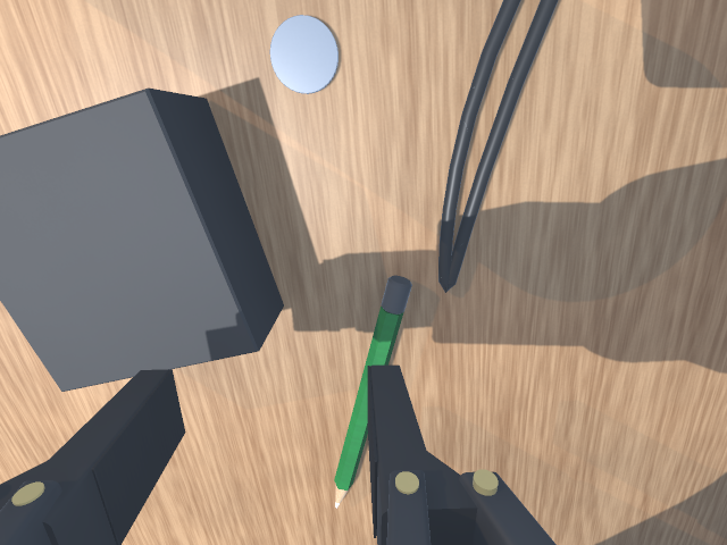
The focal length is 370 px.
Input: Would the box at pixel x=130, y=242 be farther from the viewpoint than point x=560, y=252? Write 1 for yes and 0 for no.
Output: 0
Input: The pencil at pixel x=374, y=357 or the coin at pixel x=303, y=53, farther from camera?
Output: the pencil
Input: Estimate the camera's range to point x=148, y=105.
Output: 10.2 cm
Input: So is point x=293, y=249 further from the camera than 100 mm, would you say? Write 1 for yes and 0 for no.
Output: 1
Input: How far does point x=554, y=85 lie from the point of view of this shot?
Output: 12.9 cm
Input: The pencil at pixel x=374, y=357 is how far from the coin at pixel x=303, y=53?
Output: 12.1 cm
